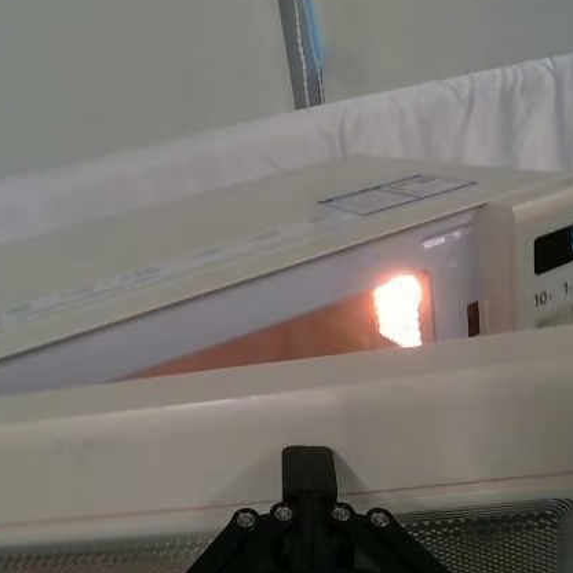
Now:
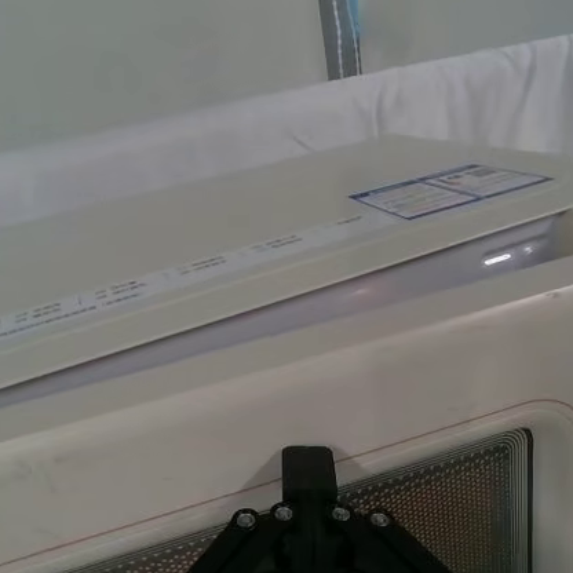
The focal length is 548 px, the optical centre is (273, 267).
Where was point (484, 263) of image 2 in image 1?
[423, 246]
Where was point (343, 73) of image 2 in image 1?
[309, 103]
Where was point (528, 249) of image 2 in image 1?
[457, 235]
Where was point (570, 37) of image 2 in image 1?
[503, 70]
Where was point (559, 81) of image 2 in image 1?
[496, 108]
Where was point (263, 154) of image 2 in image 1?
[241, 175]
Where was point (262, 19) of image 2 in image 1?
[234, 57]
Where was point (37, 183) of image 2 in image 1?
[42, 203]
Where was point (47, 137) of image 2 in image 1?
[39, 164]
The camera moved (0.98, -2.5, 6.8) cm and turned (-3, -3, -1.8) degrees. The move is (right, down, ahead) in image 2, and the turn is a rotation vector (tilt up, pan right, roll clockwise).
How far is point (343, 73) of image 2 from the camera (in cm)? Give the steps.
Same point in image 1: (309, 103)
Lens distortion: small
Without the rotation = (309, 103) rotated by (3, 3, 1.8) degrees = (345, 72)
Shift in x = 345 − 343 = 2 px, too small to triangulate
Estimated depth ≈ 79.6 cm
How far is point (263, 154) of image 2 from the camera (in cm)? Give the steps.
Same point in image 1: (241, 175)
Lens distortion: small
Without the rotation = (241, 175) rotated by (3, 3, 1.8) degrees = (273, 145)
Shift in x = 273 − 263 = 10 px
Pixels from centre = 273 − 273 = 0 px
Depth = (focal length × move right − pixels from centre × move ahead) / shift = (548 × 0.98 − 0 × 6.8) / 10 = (537.04 − 0) / 10 = 537.04 / 10 = 53.7 cm
